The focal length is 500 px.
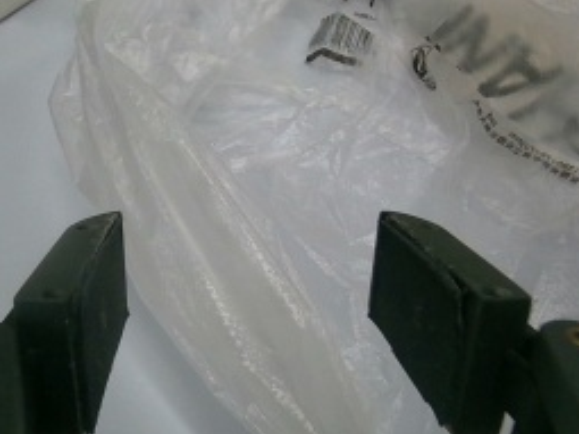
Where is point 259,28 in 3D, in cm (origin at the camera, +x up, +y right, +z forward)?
(9.7, -1.6, 25.8)

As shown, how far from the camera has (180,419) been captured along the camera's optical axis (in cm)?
15.7

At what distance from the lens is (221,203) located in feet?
0.444

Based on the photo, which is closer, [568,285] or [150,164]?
[150,164]

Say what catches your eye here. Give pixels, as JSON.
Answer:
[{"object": "crumpled clear plastic bag", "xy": [375, 189]}]

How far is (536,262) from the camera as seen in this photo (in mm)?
175

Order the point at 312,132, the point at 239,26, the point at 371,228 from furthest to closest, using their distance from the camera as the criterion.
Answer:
the point at 239,26, the point at 312,132, the point at 371,228

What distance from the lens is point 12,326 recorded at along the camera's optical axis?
0.211 ft

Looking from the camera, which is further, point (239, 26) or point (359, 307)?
point (239, 26)

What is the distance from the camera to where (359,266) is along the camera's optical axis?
0.183 metres

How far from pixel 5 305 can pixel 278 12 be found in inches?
7.66

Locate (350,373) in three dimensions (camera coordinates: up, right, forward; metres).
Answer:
(-0.050, 0.019, 0.159)

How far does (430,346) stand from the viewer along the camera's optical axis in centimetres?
8.3

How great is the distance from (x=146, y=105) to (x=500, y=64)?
0.136 meters

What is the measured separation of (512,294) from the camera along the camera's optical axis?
0.241 ft

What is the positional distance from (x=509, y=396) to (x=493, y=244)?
115 millimetres

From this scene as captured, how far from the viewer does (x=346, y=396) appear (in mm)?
153

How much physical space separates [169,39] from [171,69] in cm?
1.9
